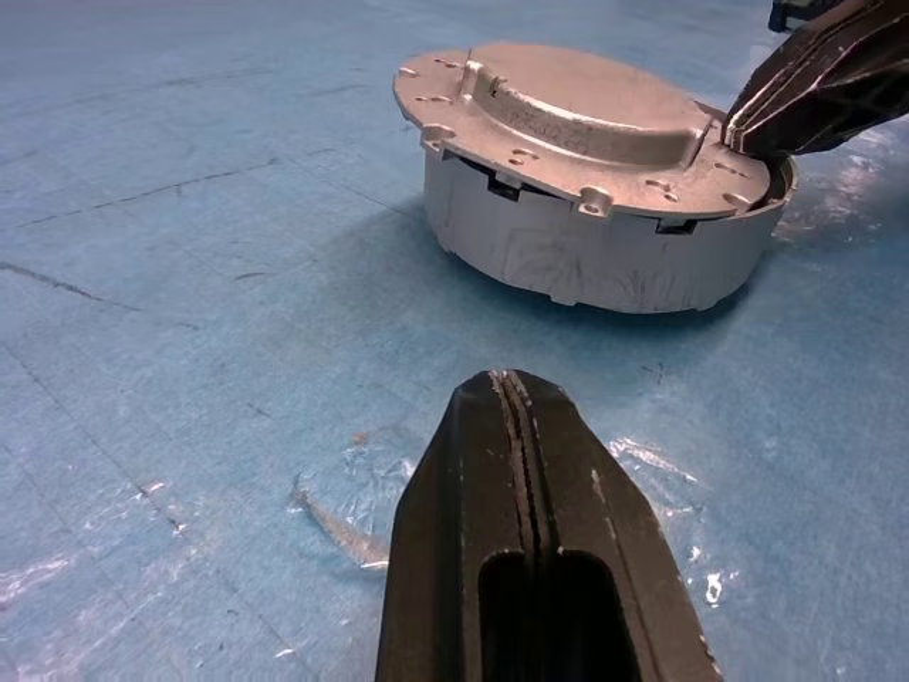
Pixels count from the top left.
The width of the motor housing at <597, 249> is 93 mm.
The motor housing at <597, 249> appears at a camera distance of 126 mm.
